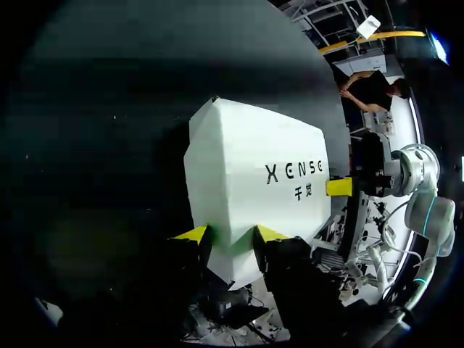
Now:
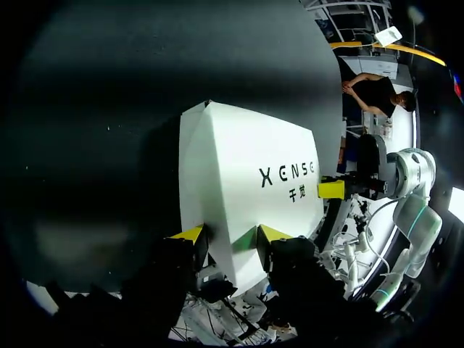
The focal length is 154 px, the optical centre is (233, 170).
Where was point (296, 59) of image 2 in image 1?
[291, 61]
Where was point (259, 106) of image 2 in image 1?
[265, 102]
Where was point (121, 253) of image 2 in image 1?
[123, 266]
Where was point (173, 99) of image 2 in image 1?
[180, 92]
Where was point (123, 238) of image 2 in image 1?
[125, 246]
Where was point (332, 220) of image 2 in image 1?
[352, 226]
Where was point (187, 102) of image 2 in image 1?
[194, 95]
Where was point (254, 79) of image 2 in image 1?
[256, 77]
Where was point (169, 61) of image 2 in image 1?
[173, 59]
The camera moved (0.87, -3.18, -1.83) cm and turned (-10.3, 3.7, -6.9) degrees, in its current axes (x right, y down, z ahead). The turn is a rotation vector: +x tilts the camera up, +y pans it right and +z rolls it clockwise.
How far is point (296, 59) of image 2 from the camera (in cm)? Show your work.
Match in image 1: (291, 61)
Lens distortion: too large to triangulate
Depth by eye ≈ 22.9 cm
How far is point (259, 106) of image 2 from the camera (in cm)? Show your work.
Match in image 1: (265, 102)
Lens distortion: too large to triangulate
Depth by eye ≈ 18.7 cm
